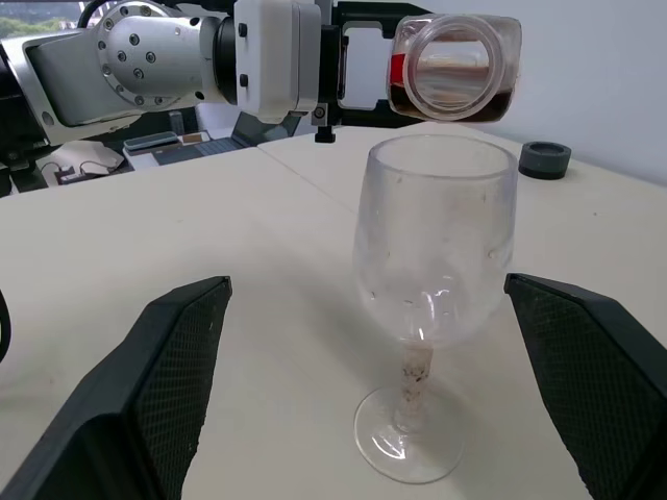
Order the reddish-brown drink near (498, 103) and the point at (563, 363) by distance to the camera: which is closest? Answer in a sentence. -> Looking at the reddish-brown drink near (498, 103) and the point at (563, 363), what sits nearer the lens is the point at (563, 363).
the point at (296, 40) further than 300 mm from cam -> nope
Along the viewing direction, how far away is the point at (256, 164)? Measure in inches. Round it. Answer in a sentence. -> Measured from the camera, the point at (256, 164) is 27 in away.
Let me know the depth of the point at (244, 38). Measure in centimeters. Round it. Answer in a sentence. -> The point at (244, 38) has a depth from the camera of 19 cm.
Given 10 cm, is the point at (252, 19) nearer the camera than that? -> nope
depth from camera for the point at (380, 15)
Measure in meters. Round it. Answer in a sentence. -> The distance between the lens and the point at (380, 15) is 0.20 m.
